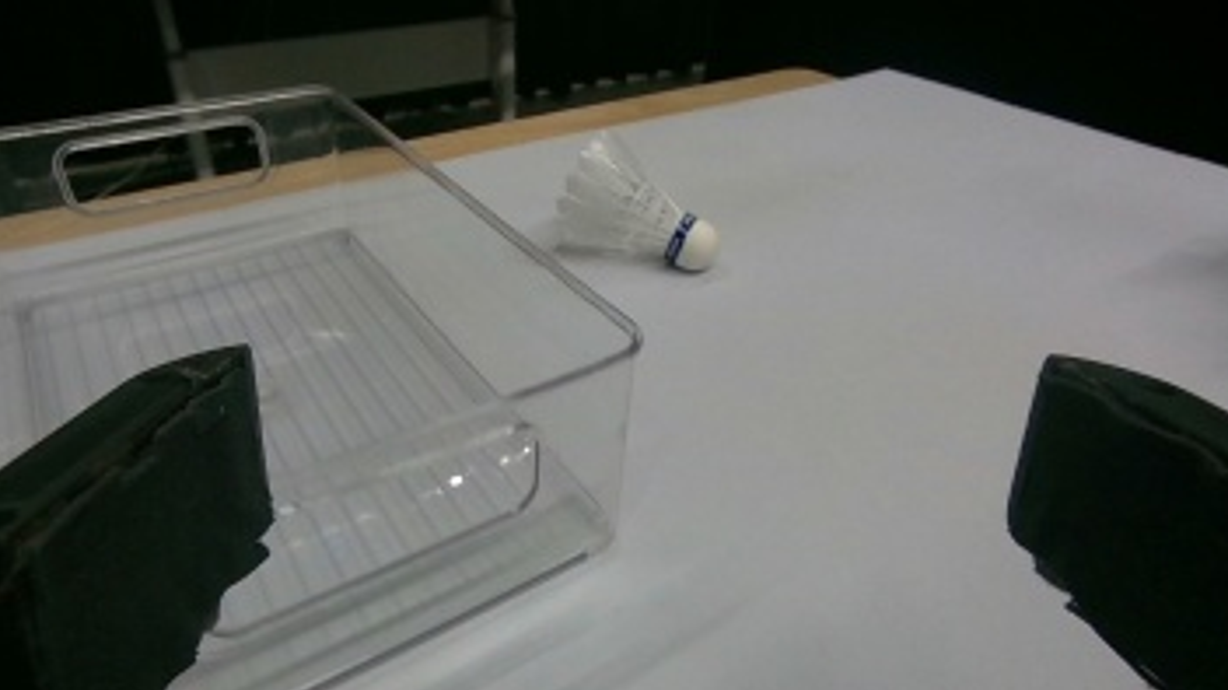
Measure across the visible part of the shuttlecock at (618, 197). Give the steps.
Physical size ≈ 6.7 cm
Edges: (564, 187), (691, 212)
Apparent size = sqrt((691 - 564)^2 + (212 - 187)^2) = 129 px
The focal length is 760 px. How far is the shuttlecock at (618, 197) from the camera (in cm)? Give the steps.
Distance from the camera = focal length * physical size / apparent size = 760 * 6.7 / 129 = 39.5 cm
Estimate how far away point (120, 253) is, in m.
0.37
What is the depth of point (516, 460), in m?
0.19
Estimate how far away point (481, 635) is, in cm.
21.6
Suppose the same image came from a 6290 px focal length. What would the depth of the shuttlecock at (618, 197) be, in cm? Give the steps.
Distance from the camera = focal length * physical size / apparent size = 6290 * 6.7 / 129 = 326.7 cm
